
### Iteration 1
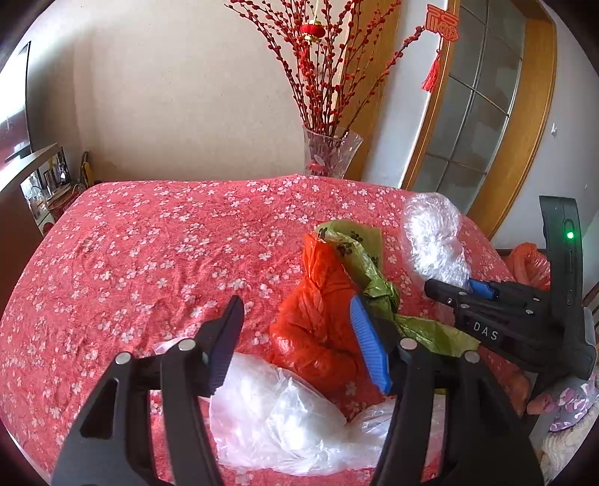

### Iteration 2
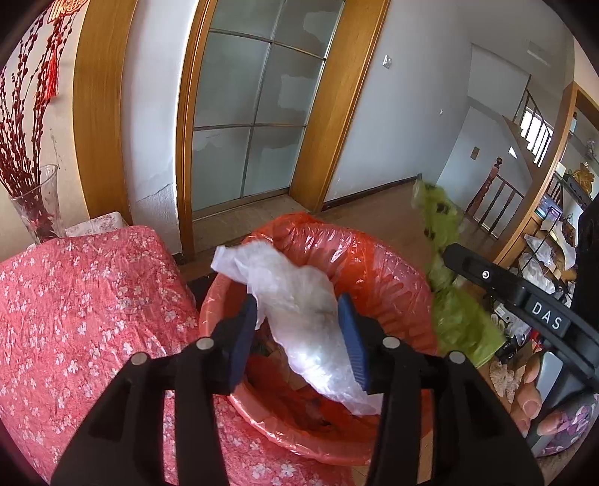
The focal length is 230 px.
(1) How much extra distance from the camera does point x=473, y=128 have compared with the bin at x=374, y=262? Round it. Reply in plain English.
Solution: Just about 118 inches.
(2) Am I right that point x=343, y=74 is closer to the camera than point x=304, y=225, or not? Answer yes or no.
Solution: No.
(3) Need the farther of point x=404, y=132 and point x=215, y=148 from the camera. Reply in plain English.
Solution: Point x=404, y=132 is the farther one.
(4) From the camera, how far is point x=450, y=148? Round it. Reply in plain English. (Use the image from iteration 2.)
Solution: Estimated at 151 inches.
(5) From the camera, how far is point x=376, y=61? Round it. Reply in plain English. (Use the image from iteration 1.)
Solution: Its depth is about 21 inches.
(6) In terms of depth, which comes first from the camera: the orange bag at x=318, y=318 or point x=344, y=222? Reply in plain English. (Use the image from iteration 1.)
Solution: The orange bag at x=318, y=318, by the look of it.
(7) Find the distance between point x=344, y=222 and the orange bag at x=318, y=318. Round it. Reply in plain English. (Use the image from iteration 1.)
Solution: It's about 5 inches.
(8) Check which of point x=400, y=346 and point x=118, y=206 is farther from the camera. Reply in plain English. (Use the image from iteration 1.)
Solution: It would be point x=118, y=206.
